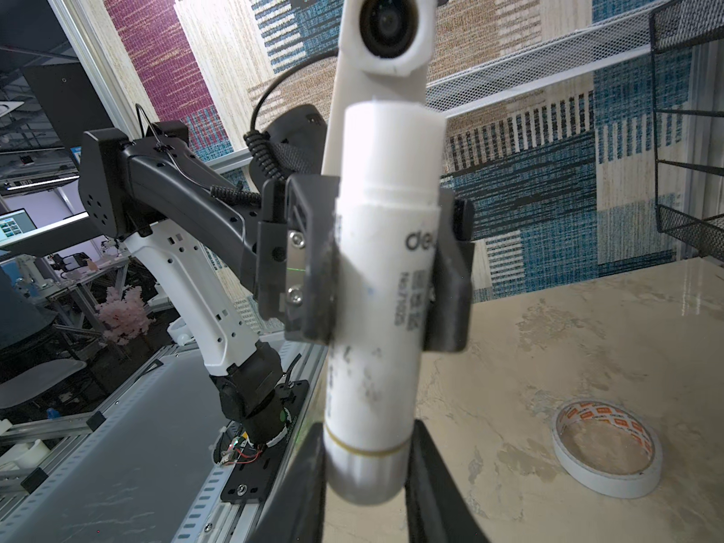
horizontal and vertical fingertip correction for the white glue stick at (388, 210) = 5 millimetres to the right / 69 millimetres up
horizontal and vertical fingertip correction for the tape roll at (632, 485) = 243 millimetres to the right / 202 millimetres down
the tape roll at (632, 485) distance along gripper axis = 100 millimetres
the white glue stick at (388, 210) range from camera = 63 millimetres
